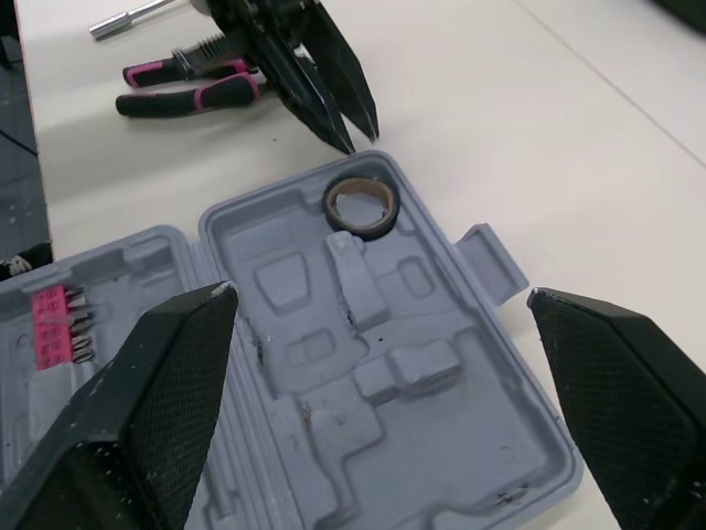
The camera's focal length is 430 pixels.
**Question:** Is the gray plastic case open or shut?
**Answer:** The case is open, lying flat on the table.

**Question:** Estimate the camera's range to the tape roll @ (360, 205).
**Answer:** 9.8in.

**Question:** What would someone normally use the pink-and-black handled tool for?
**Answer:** It looks like a pair of pliers, which are used for gripping, bending or cutting things.

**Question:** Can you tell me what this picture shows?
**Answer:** A gray plastic tool case lies on a white table with a roll of dark tape and a red holder of bits in it, while pliers and another robot gripper are visible near the top.

